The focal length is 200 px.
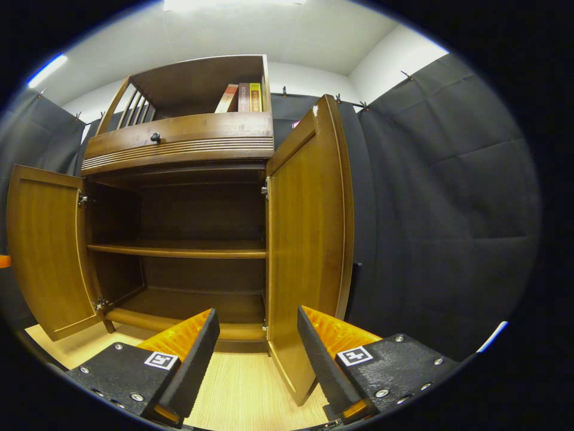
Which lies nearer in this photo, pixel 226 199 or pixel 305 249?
pixel 305 249

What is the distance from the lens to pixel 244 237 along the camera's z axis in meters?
0.775

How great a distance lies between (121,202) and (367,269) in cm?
123.4

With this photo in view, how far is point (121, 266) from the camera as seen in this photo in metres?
0.482

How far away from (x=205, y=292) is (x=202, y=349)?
2.502 feet

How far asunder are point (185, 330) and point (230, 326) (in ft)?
1.564

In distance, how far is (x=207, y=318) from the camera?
114 mm

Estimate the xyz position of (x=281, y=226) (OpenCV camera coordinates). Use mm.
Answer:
(-10, 23, 353)

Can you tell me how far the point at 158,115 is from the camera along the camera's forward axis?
0.711 metres

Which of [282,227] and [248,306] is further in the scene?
[248,306]

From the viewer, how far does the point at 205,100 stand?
742 mm

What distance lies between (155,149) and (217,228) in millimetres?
458

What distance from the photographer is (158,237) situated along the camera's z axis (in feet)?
2.209

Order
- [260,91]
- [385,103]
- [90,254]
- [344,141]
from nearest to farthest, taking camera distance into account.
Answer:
[344,141]
[90,254]
[260,91]
[385,103]

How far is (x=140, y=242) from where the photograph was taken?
0.482 m

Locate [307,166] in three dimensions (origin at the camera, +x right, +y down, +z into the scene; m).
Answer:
(0.026, -0.068, 0.225)

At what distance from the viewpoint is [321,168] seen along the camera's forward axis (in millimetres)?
187

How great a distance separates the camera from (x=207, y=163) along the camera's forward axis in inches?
16.13

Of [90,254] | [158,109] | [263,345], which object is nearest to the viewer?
[90,254]

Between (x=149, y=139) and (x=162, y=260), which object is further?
(x=162, y=260)

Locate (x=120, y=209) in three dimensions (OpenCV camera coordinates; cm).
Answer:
(-60.9, -3.2, 50.8)

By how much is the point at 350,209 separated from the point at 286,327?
10.99 inches

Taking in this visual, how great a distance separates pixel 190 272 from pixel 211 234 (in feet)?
0.718
